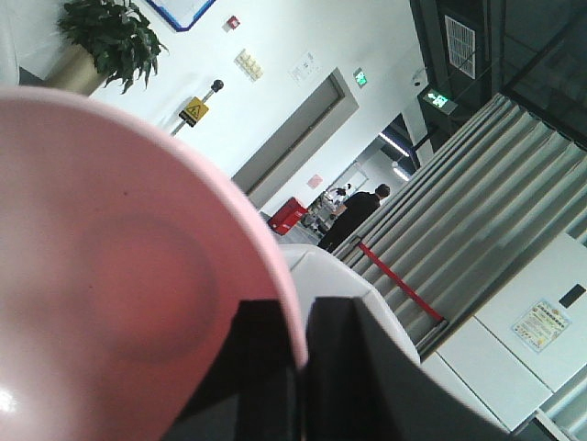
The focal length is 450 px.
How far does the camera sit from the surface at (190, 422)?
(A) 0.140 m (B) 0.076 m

B

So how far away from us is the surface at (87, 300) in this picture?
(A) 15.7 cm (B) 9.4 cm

A

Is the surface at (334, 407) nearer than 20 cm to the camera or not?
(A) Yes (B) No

A

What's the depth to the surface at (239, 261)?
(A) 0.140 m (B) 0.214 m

A

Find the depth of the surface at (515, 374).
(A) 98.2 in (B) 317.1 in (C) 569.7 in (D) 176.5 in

A

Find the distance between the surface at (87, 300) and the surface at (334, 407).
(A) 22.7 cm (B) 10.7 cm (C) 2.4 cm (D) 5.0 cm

B

